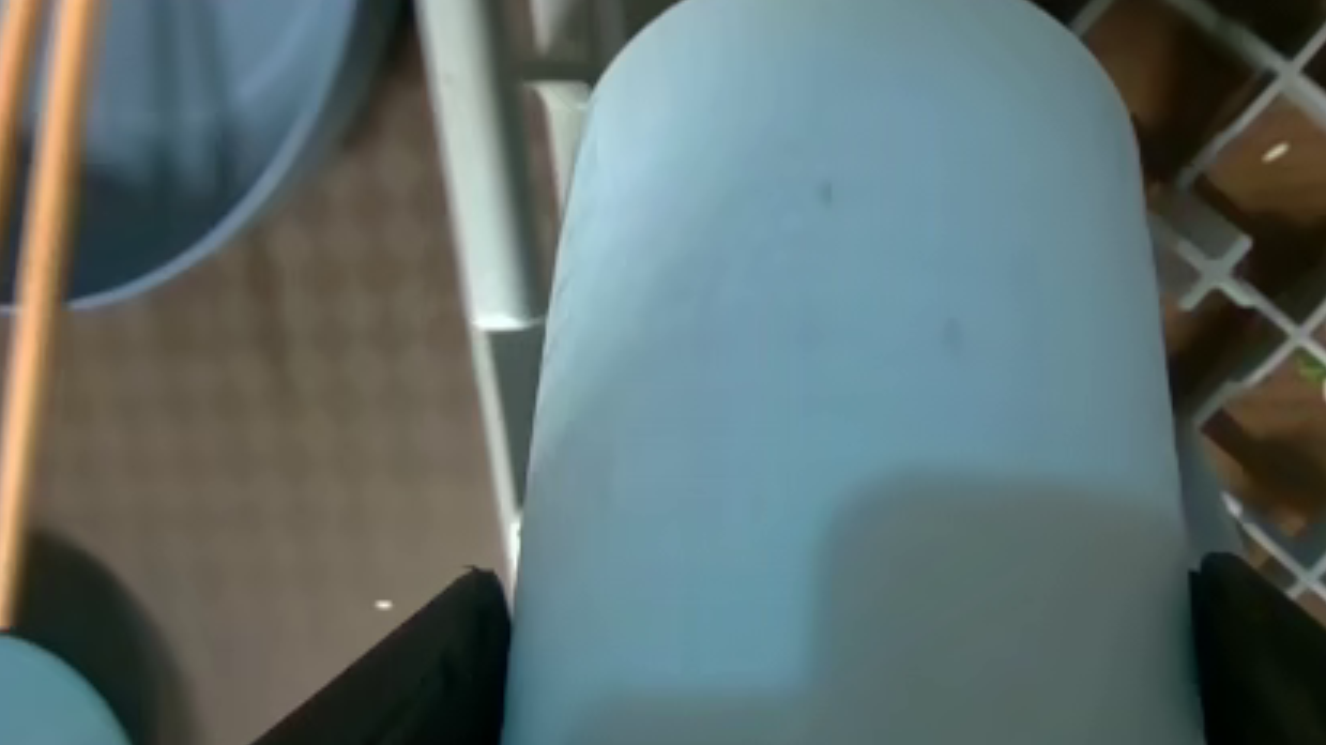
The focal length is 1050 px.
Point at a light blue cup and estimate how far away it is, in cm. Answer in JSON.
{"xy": [849, 345], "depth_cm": 7.9}
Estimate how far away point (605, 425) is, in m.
0.084
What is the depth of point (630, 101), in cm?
10.1
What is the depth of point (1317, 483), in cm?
23.8
